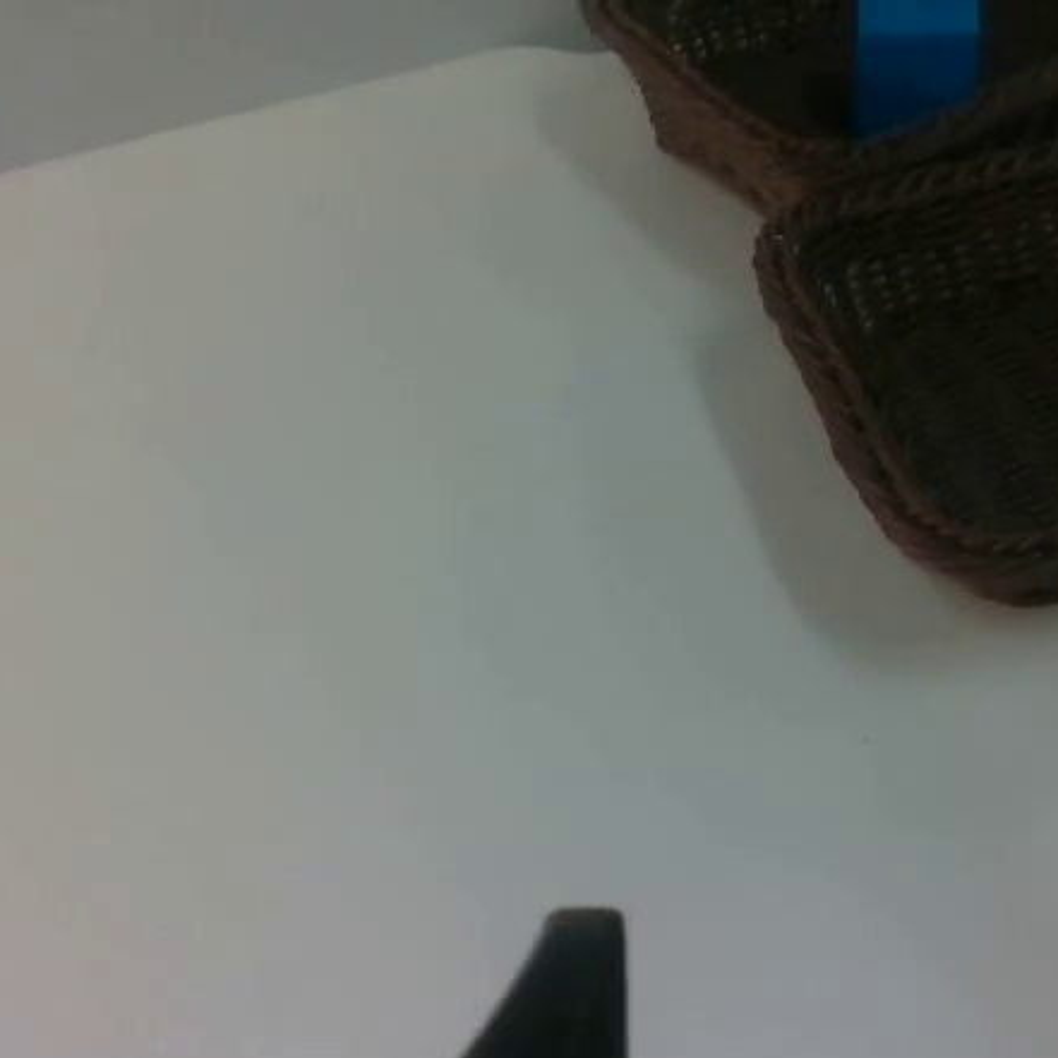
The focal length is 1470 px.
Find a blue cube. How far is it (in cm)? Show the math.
Position in the image: (922, 46)
Edge pixels: (857, 68), (980, 68)
Size in the image = 980 - 857 = 123 px
Actual size ≈ 5.0 cm
Distance = focal length · actual size / size in the image = 1470 · 5.0 / 123 = 59.8 cm
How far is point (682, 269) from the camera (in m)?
0.63
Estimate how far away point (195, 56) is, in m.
0.70
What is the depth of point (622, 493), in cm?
54.8
